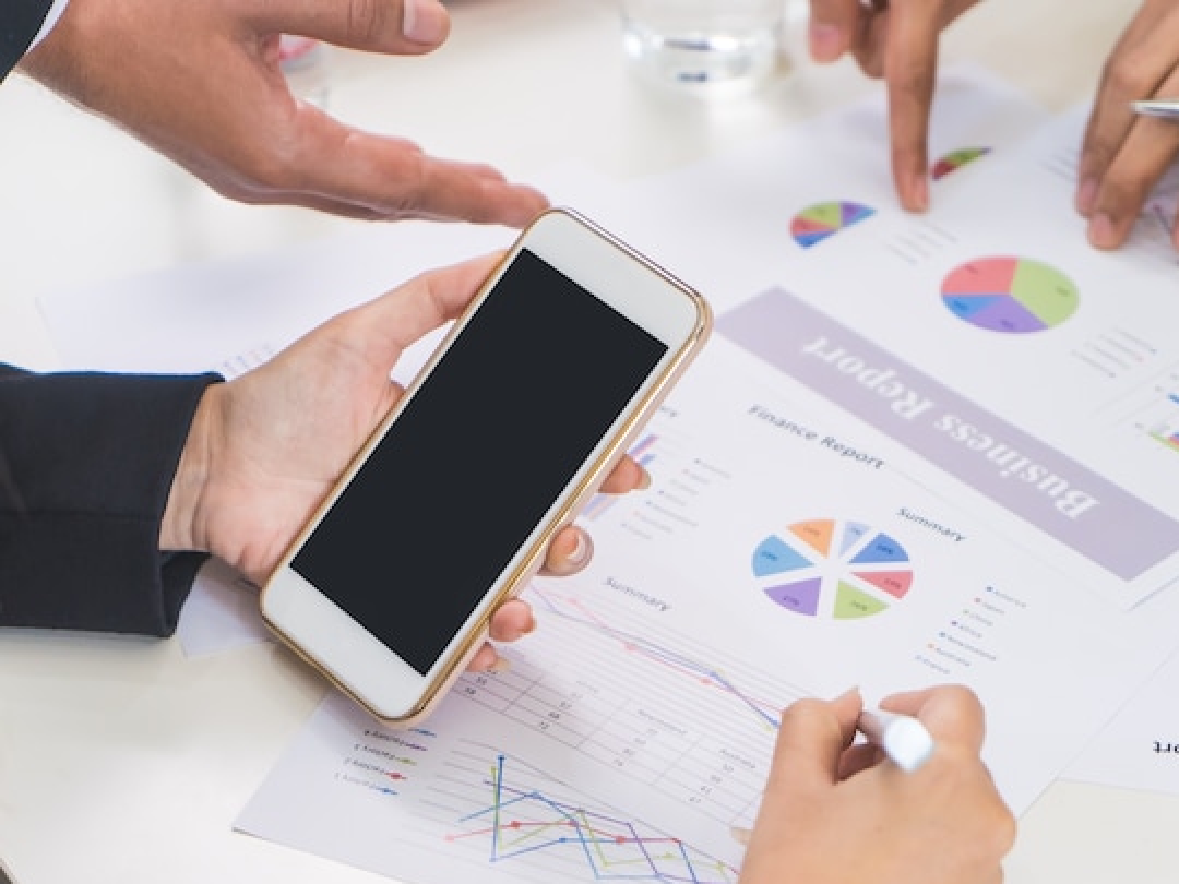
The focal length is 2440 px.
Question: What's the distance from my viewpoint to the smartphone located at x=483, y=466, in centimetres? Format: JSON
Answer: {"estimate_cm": 62}

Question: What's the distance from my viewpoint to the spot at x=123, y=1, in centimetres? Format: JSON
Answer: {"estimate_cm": 68}

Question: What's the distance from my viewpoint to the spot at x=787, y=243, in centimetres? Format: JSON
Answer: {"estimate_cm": 77}

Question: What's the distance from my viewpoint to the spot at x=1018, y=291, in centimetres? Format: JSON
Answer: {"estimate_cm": 75}

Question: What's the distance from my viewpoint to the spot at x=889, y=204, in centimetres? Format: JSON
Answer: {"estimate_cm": 79}

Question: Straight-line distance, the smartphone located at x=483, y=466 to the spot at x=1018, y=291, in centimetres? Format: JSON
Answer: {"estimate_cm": 21}

